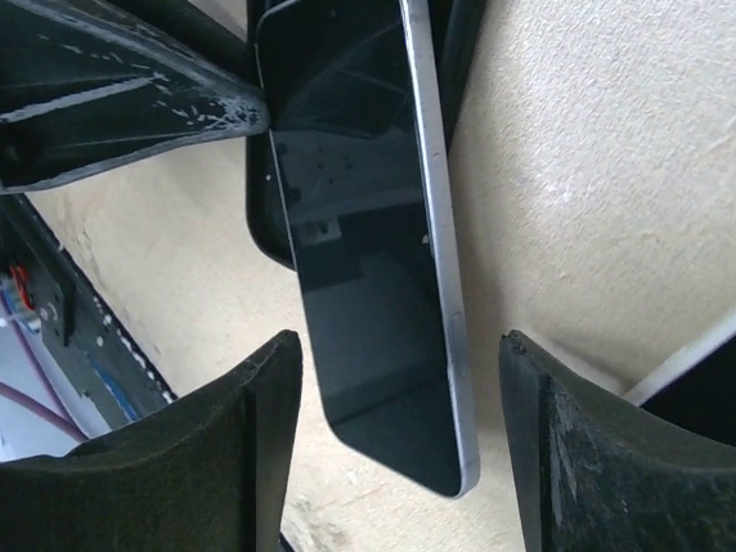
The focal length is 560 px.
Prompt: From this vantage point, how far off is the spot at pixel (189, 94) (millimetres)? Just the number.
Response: 165

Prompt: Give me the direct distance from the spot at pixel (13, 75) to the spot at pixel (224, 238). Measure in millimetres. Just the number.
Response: 108

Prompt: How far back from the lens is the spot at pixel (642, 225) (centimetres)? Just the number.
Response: 12.4

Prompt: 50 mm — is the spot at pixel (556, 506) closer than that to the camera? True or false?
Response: False

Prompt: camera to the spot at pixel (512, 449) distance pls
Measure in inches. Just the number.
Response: 5.0

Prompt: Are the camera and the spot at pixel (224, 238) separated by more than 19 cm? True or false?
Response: True

